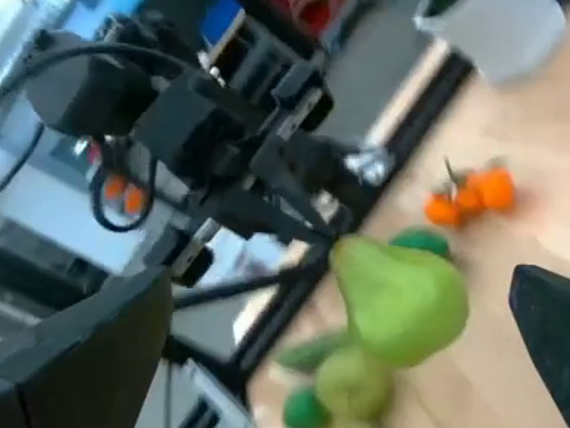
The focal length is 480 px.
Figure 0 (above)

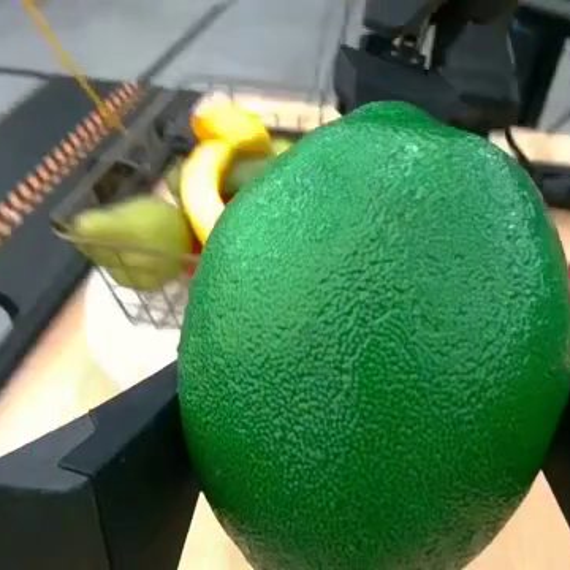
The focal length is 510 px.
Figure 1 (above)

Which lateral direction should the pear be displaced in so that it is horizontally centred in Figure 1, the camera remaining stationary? right
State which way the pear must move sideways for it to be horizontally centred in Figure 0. left
